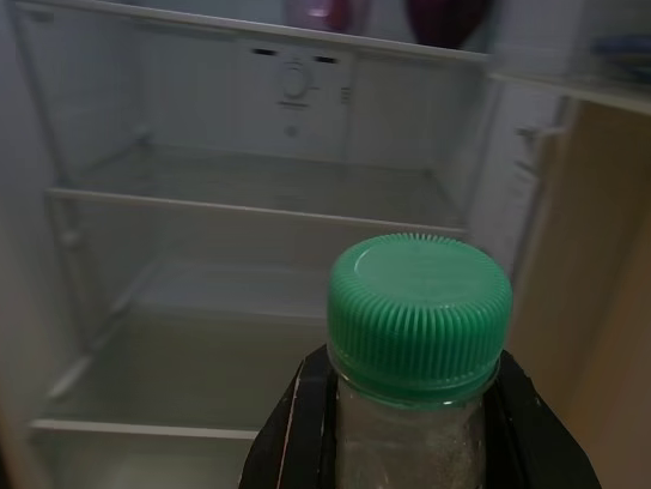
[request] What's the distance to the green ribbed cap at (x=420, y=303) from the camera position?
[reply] 7 centimeters
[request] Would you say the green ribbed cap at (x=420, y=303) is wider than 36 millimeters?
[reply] no
